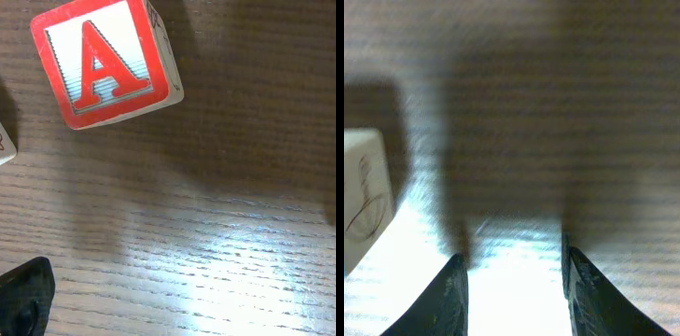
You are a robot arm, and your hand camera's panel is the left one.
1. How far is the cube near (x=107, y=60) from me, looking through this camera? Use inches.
about 3.1 inches
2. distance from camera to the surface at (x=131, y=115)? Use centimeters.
about 8.9 centimeters
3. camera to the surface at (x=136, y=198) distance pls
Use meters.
about 0.119 meters
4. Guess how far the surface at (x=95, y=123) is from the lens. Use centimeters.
about 8.4 centimeters
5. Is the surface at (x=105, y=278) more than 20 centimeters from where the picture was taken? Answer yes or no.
no
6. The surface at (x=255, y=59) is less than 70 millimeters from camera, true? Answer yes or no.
no
